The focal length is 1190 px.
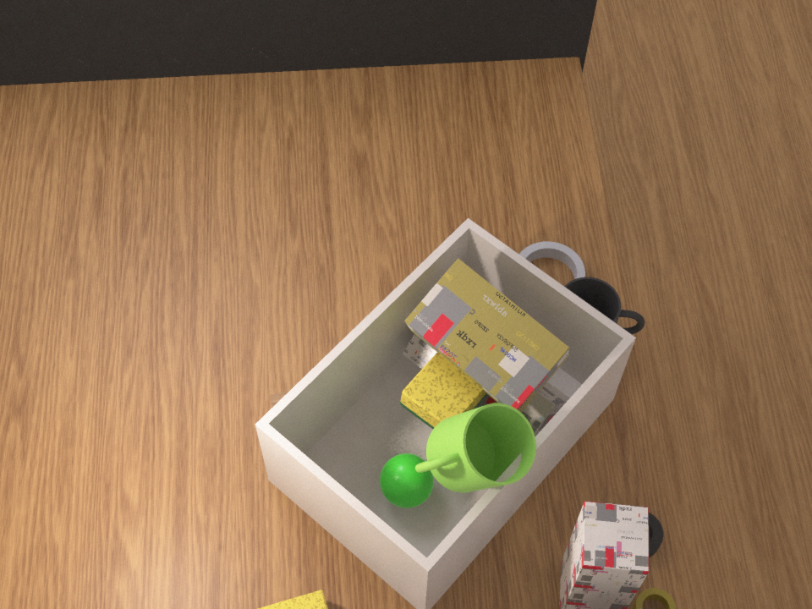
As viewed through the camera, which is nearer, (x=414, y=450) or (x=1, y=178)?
(x=414, y=450)

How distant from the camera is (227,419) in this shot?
1.539 metres

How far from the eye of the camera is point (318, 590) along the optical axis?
138.9 centimetres

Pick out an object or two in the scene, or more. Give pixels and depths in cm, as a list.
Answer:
- ball [405,481]: 142.7 cm

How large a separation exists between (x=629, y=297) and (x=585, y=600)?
139.4cm

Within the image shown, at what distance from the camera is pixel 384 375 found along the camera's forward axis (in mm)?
1570

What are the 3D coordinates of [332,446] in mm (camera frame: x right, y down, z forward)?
(-94, 182, 1519)

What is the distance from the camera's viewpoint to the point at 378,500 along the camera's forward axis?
58.36 inches

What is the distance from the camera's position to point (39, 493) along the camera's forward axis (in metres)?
1.486

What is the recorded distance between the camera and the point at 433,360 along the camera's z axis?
4.689 feet

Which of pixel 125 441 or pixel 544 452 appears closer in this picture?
pixel 544 452

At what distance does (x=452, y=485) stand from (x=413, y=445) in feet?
0.596

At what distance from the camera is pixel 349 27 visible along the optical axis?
1.765 meters

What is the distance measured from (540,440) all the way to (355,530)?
0.775ft

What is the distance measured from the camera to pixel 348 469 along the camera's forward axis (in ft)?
4.931

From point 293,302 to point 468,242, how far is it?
271 millimetres

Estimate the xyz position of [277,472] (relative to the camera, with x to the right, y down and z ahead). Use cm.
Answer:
(-15.6, 20.4, 143.7)

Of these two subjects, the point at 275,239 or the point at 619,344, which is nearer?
the point at 619,344
